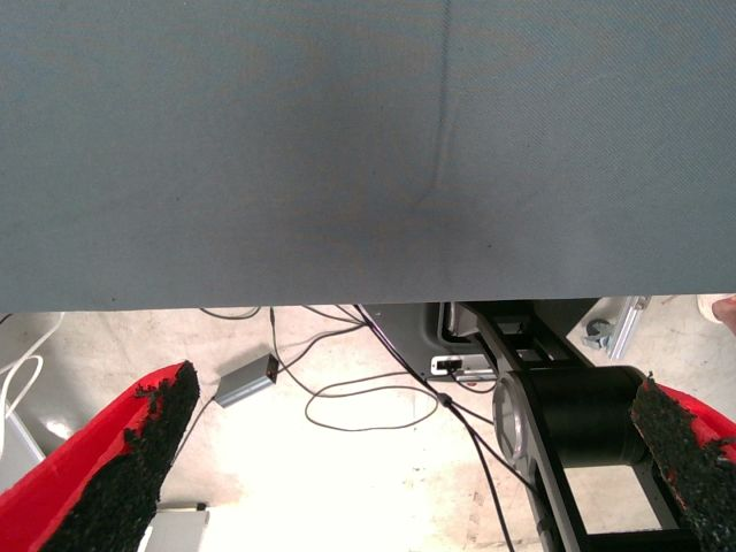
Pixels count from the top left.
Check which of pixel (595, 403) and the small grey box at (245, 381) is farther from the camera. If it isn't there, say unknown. The small grey box at (245, 381).
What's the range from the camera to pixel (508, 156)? About 0.213 m.
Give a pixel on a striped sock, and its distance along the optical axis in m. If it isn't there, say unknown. unknown
